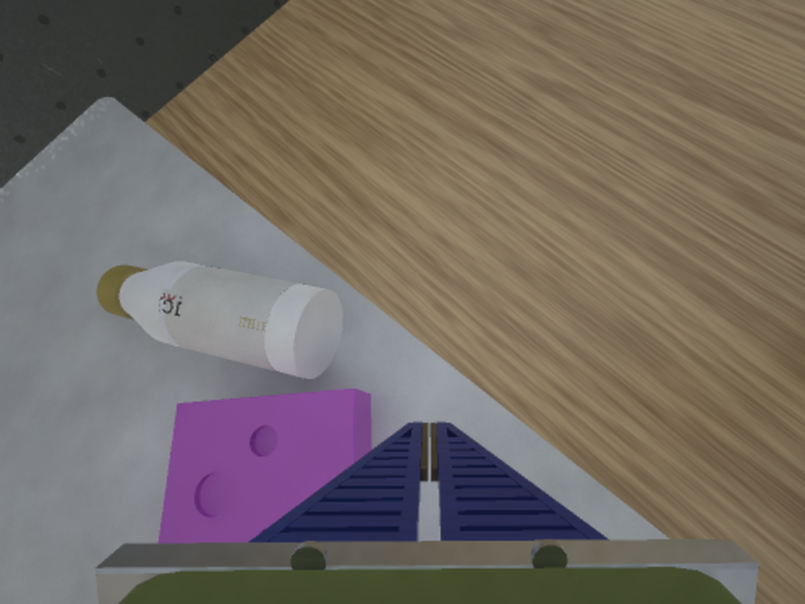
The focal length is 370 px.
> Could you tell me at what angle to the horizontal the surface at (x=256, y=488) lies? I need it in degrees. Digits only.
0
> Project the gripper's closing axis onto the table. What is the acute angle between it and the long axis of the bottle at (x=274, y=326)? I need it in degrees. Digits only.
14
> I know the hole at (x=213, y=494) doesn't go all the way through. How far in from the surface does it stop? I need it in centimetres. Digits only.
0.3
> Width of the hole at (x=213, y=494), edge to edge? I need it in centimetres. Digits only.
1.9
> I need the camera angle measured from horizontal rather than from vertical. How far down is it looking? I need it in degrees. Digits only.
66
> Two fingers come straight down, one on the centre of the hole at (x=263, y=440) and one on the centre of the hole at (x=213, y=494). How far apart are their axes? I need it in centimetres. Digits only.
3.2
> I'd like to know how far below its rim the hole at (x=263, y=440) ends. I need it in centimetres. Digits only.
0.4
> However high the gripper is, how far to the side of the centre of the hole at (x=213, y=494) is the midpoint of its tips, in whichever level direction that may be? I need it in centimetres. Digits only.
11.1
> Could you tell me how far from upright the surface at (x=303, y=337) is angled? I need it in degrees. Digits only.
1
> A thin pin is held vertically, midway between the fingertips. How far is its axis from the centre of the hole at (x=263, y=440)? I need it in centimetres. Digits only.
8.6
